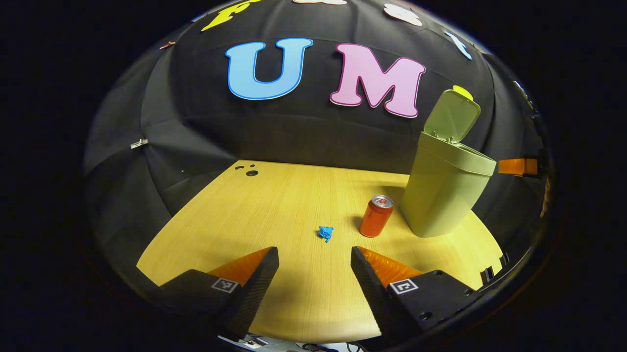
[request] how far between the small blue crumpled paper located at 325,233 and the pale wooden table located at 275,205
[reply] 0.190 m
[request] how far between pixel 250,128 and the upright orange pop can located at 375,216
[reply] 0.591 m
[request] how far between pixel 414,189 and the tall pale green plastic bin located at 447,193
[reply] 0.143 m
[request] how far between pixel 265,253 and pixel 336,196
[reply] 0.420 m
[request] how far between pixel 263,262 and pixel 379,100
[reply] 0.623 m
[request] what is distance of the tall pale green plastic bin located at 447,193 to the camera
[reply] 0.257 m
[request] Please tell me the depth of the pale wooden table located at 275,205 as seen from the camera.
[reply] 0.461 m
